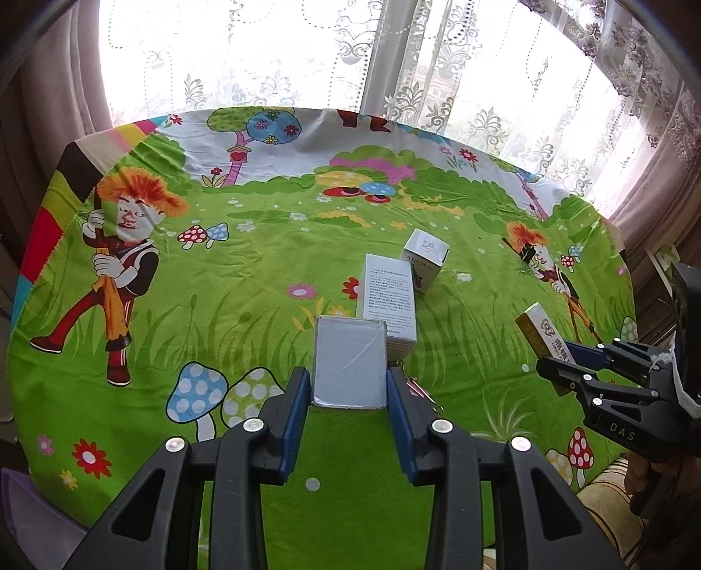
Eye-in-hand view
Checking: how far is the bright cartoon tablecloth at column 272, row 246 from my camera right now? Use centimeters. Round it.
The bright cartoon tablecloth at column 272, row 246 sits about 27 cm away.
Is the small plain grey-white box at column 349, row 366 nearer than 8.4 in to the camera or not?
Yes.
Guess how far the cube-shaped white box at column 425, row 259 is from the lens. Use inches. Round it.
Depth: 9 in.
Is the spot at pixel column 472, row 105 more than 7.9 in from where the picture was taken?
Yes.
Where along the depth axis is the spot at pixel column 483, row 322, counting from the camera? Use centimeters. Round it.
26 cm from the camera.
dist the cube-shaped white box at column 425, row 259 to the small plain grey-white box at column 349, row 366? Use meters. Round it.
Roughly 0.16 m in a straight line.
